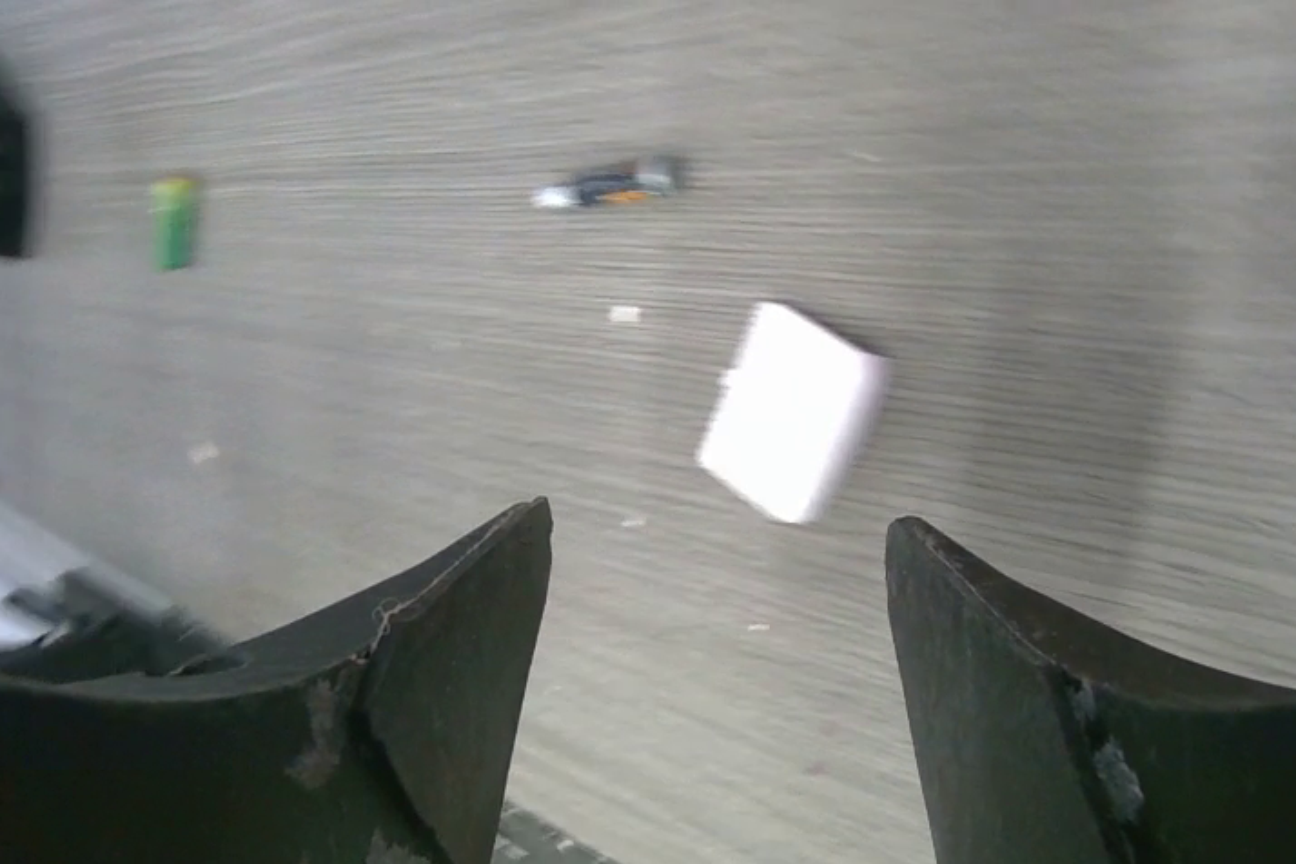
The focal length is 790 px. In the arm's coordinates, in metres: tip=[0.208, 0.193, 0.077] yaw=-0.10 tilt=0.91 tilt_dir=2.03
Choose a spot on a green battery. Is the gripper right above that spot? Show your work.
Green battery: at (178, 191)
Where the gripper would land: (853, 475)
Offset right in the picture ≈ -0.312 m
Offset up in the picture ≈ 0.093 m
Picture right, in the arm's axes = (cos(yaw), sin(yaw)) = (cos(-0.10), sin(-0.10)) = (0.995, -0.100)
Picture up, in the arm's axes = (-sin(yaw), cos(yaw)) = (0.100, 0.995)
Move = offset right · picture right + offset up · picture up = -0.312 · (0.995, -0.100) + 0.093 · (0.100, 0.995) = (-0.301, 0.124) m
Goal = tip + move = (0.208, 0.193) + (-0.301, 0.124) = (-0.093, 0.317) m
Distance to move = √((-0.301)² + 0.124²) = 0.326 m
Lined up (within 0.02 m)? 0.326 ≥ 0.02, so no
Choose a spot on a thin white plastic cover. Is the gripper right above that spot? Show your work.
Thin white plastic cover: at (803, 385)
Where the gripper would land: (853, 475)
Offset right in the picture ≈ -0.012 m
Offset up in the picture ≈ 0.022 m
Picture right, in the arm's axes = (cos(yaw), sin(yaw)) = (cos(-0.10), sin(-0.10)) = (0.995, -0.100)
Picture up, in the arm's axes = (-sin(yaw), cos(yaw)) = (0.100, 0.995)
Move = offset right · picture right + offset up · picture up = -0.012 · (0.995, -0.100) + 0.022 · (0.100, 0.995) = (-0.010, 0.023) m
Goal = tip + move = (0.208, 0.193) + (-0.010, 0.023) = (0.198, 0.216) m
Distance to move = √((-0.010)² + 0.023²) = 0.025 m
Lined up (within 0.02 m)? 0.025 ≥ 0.02, so no
